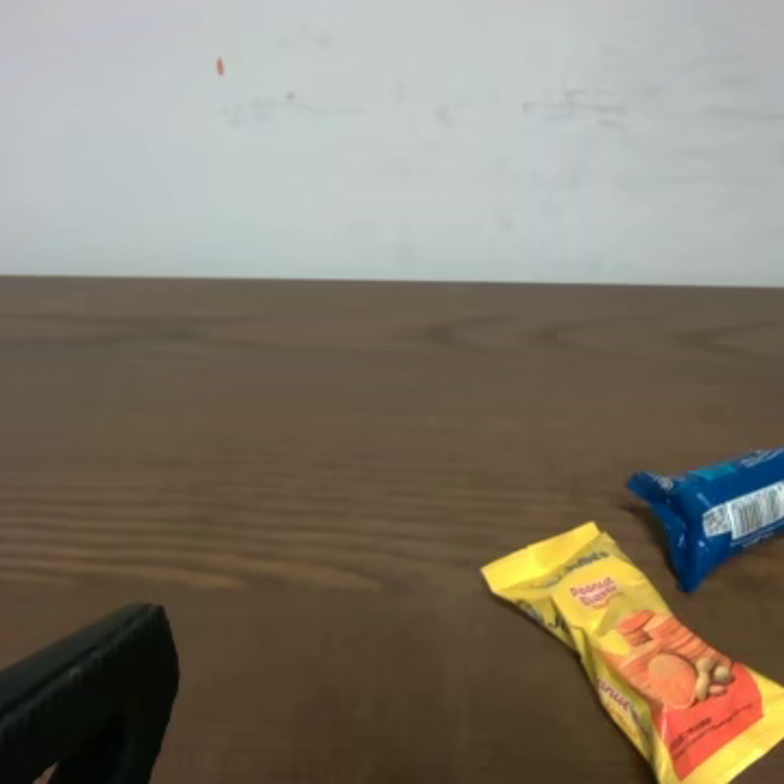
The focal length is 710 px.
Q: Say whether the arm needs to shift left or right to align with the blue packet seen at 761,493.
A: Right.
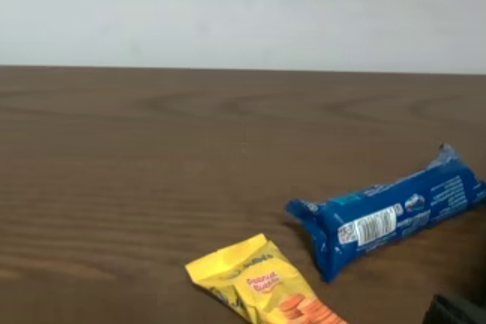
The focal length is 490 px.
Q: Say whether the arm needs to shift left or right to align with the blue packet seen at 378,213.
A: Right.
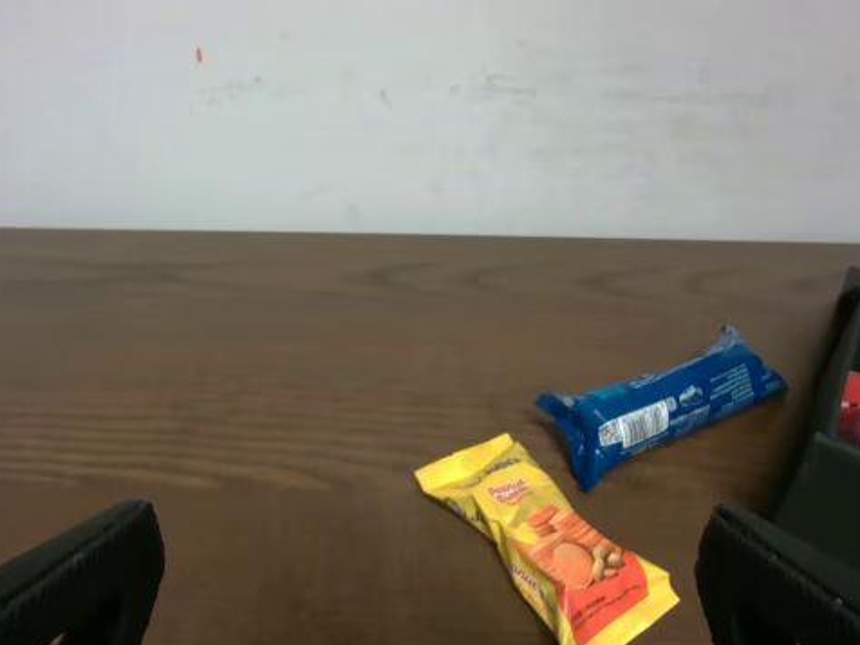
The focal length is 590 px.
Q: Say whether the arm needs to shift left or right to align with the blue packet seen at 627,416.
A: Right.
